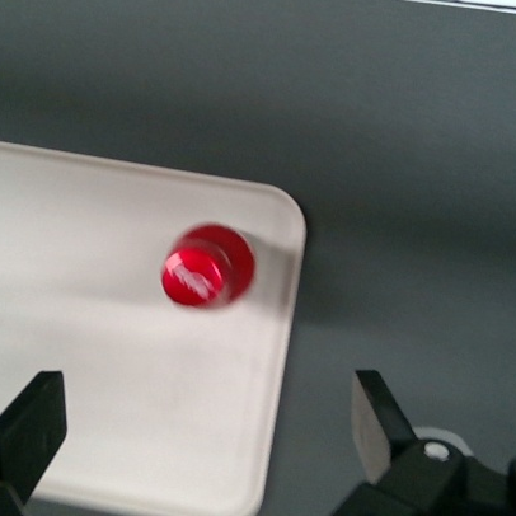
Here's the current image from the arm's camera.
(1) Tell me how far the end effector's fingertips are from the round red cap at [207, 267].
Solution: 130 millimetres.
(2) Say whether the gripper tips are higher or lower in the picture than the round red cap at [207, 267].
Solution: Lower.
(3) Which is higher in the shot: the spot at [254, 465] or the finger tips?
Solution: The finger tips.
